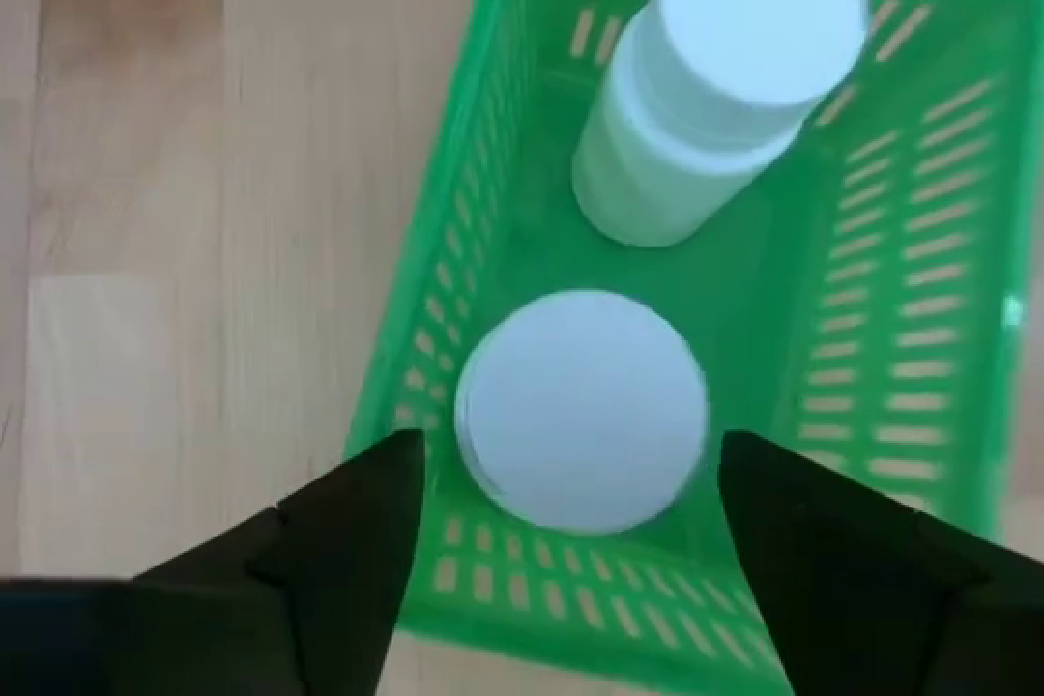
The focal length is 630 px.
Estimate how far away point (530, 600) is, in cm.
11.9
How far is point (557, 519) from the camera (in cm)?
9.3
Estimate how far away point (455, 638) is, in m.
0.109
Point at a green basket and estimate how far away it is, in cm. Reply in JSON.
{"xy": [838, 292], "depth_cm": 16.6}
